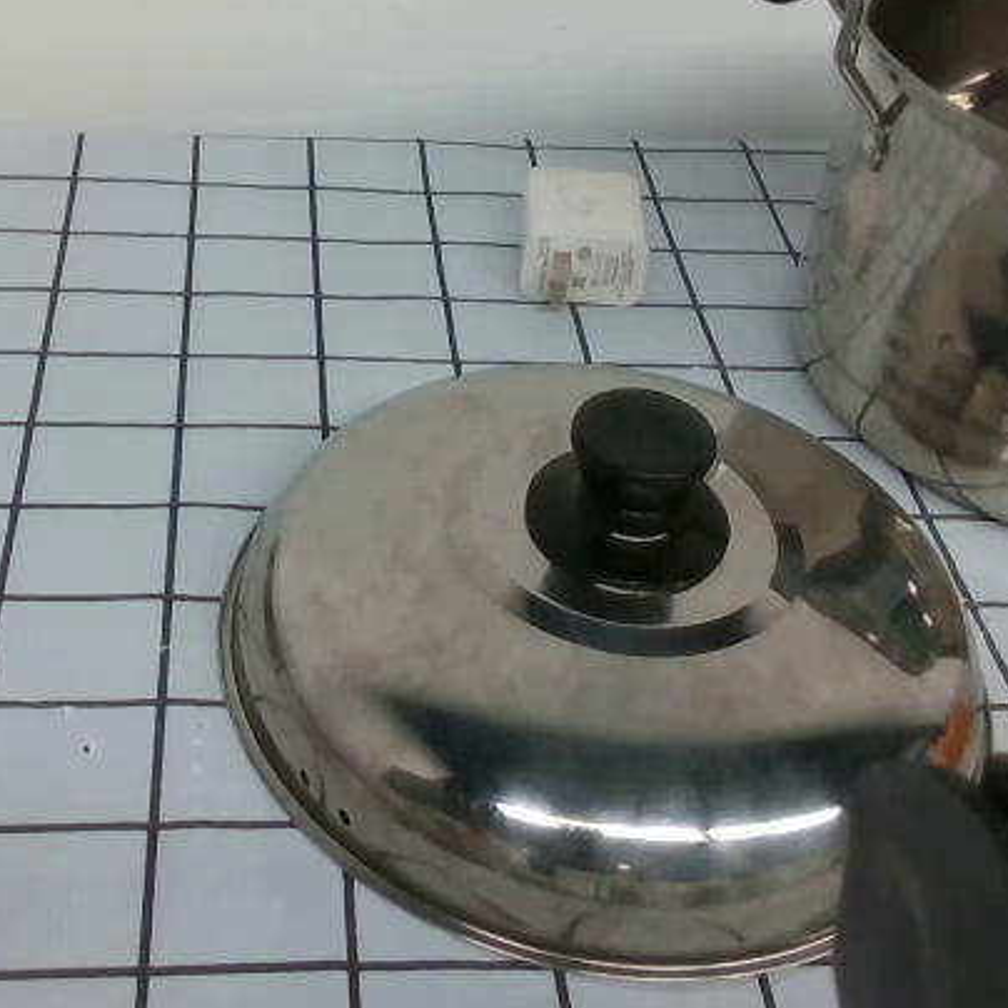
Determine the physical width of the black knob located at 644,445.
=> roughly 3.5 centimetres
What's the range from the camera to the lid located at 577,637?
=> roughly 36.3 centimetres
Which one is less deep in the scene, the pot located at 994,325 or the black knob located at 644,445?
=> the black knob
